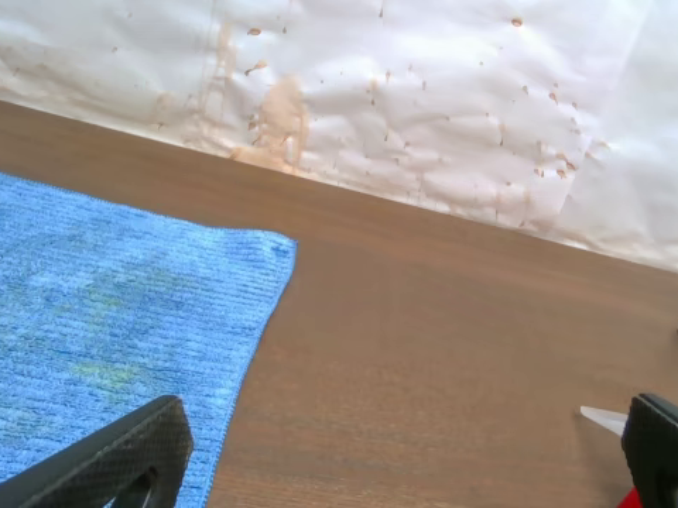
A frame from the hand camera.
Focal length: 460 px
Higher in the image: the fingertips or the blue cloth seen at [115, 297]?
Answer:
The blue cloth seen at [115, 297].
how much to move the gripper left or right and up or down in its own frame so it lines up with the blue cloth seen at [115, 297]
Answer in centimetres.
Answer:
Left: 22.1 centimetres, then down: 10.4 centimetres.
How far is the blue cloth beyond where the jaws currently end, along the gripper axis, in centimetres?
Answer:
Approx. 20.2 centimetres.
